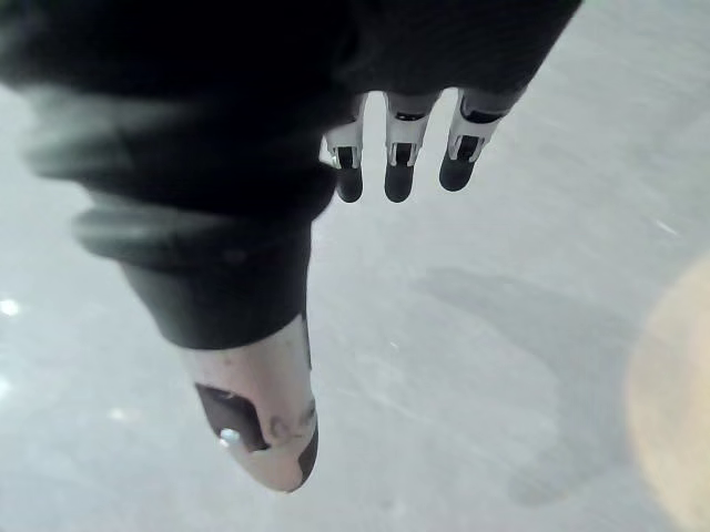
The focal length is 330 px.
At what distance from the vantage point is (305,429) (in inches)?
3.26

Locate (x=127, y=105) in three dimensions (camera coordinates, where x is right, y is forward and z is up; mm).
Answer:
(-23, 35, 18)

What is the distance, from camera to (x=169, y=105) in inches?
1.40

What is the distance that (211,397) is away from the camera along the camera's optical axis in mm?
66

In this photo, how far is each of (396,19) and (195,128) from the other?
0.028 metres

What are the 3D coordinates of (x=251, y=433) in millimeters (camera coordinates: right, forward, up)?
(-20, 72, -34)

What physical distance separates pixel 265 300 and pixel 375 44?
0.039m

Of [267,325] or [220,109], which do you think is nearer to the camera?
[220,109]

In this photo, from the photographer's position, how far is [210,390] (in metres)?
0.064

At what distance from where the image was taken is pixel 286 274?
0.179ft

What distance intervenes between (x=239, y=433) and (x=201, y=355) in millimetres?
25

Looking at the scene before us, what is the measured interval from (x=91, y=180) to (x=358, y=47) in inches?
1.47

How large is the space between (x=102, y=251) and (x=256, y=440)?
1.98 inches

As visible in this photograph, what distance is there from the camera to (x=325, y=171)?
4.9cm

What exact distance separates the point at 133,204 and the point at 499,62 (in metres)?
0.057

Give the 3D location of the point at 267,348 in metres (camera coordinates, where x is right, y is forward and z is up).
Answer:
(-0.014, 0.062, -0.013)

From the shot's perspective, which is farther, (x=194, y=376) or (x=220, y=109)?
(x=194, y=376)

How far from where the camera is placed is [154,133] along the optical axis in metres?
0.037

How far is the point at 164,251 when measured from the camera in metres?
0.044

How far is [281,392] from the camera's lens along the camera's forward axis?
0.230 ft
